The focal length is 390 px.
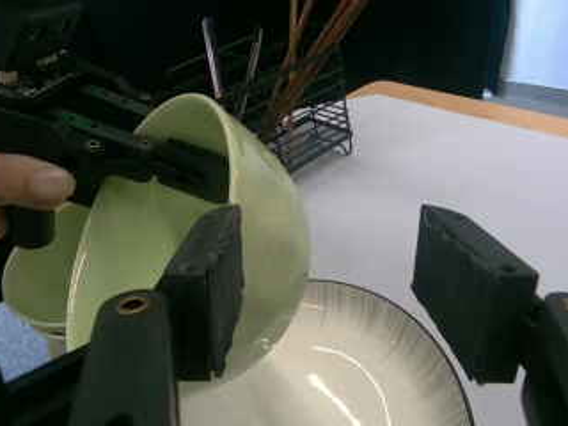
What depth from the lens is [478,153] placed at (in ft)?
1.34

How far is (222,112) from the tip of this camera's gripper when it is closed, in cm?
5.8

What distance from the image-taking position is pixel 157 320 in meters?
0.07

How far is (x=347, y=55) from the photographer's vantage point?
1.40 metres

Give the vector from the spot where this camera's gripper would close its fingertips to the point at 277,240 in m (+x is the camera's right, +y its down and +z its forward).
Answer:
(-0.014, 0.003, 0.016)

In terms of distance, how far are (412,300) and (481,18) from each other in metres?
1.29

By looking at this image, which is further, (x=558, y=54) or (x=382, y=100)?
(x=558, y=54)

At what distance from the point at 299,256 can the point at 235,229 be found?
0.05 metres

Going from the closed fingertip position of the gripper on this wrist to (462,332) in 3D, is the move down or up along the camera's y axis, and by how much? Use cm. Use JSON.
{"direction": "down", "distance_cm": 1.8}

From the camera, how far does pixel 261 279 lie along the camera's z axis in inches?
4.86

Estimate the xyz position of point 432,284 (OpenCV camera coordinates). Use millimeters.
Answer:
(34, 17, 88)

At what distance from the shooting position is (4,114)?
16.0cm

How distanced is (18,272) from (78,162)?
0.15m

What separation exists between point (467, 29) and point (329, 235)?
4.147ft

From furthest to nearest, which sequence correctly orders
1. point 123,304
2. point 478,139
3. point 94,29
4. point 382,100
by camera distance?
point 94,29
point 382,100
point 478,139
point 123,304

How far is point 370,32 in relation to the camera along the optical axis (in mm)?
1393

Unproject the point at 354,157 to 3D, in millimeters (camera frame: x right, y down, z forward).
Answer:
(84, -66, 456)

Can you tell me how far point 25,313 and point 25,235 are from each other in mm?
57

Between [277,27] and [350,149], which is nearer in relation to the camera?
[350,149]

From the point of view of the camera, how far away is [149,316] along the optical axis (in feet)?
0.22

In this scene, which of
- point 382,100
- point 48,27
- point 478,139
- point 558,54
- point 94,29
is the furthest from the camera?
point 558,54

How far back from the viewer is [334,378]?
0.23 meters

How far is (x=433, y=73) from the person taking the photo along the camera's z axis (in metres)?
1.47

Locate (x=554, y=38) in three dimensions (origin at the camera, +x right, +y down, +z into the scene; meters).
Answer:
(1.103, -0.712, 1.522)

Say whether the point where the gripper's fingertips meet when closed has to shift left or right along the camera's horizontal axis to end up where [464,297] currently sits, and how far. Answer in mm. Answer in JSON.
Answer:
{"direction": "right", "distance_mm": 24}

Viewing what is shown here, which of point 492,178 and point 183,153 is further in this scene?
point 492,178

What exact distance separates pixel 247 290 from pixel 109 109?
13.7 cm
